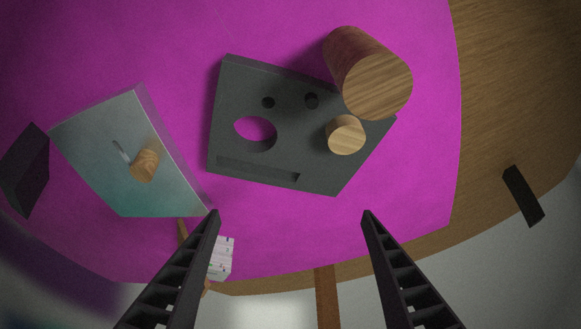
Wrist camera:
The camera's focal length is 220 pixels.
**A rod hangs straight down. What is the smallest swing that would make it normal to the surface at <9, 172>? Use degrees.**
About 90°.

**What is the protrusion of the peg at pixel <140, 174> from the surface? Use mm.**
About 23 mm.

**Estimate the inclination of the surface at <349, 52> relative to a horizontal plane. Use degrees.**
About 90°.

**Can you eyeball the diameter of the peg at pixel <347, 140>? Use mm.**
About 31 mm.

